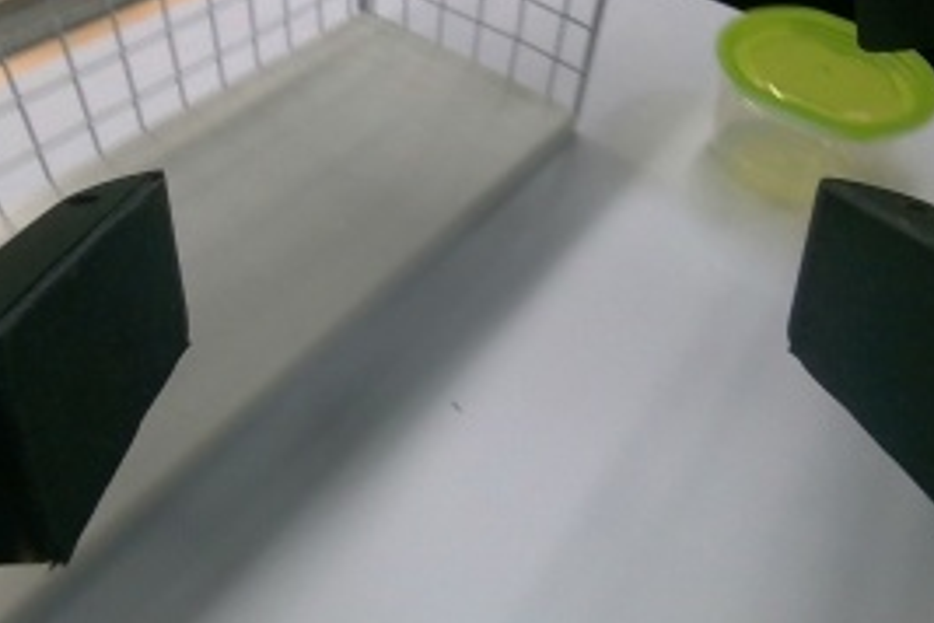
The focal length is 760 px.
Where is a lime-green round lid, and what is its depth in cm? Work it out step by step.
Position in the image: (795, 61)
Endpoints: (726, 31), (933, 114)
Span in the image = sqrt((933 - 726)**2 + (114 - 31)**2) = 223 px
Physical span ~ 10.2 cm
Distance from the camera = focal length * physical span / span in the image = 760 * 10.2 / 223 = 34.8 cm
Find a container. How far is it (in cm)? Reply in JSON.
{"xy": [820, 103], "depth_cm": 35.6}
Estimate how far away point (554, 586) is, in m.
0.24
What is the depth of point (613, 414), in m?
0.29
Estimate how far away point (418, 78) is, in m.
0.42
